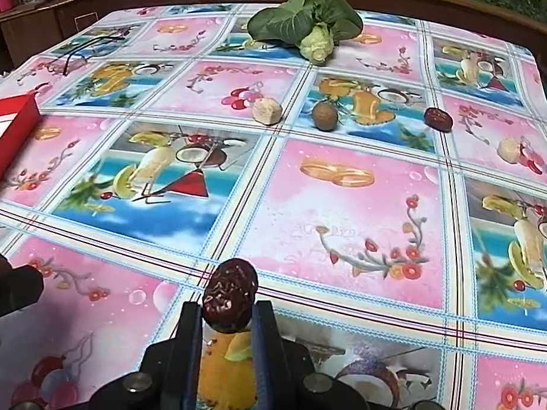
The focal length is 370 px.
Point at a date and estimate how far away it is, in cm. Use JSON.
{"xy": [230, 295], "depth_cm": 11.8}
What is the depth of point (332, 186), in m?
0.241
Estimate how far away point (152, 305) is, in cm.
18.9
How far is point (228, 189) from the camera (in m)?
0.248
